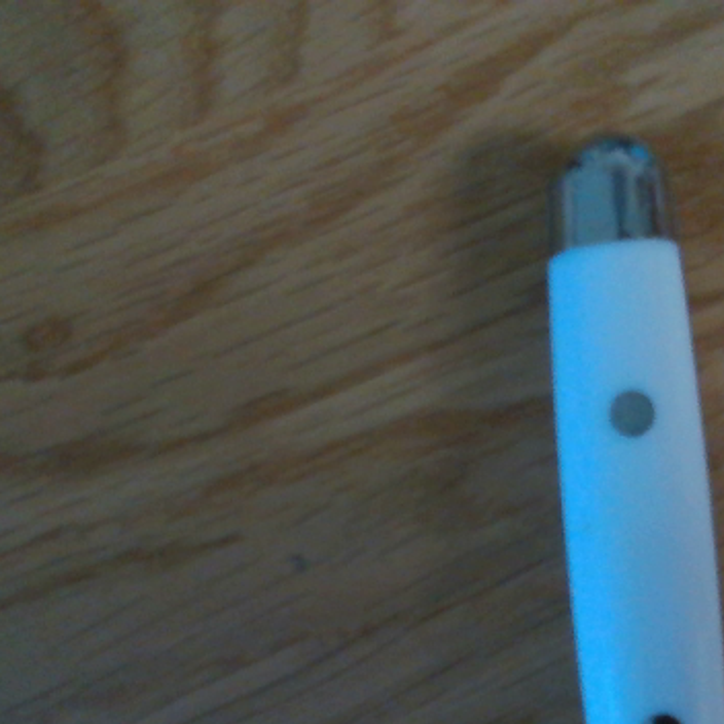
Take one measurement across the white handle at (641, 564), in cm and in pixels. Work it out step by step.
Actual size ≈ 1.6 cm
Edges: (568, 571), (716, 558)
Apparent size = √((716 − 568)² + (571 − 558)²) = 149 px
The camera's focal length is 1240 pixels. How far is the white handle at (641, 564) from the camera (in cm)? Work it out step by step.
Distance = focal length × actual size / apparent size = 1240 × 1.6 / 149 = 13.3 cm
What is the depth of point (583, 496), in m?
0.14
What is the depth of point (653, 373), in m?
0.14
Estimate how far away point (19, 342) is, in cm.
15.3
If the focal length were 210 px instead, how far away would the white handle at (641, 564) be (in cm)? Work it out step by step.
Distance = focal length × actual size / apparent size = 210 × 1.6 / 149 = 2.3 cm
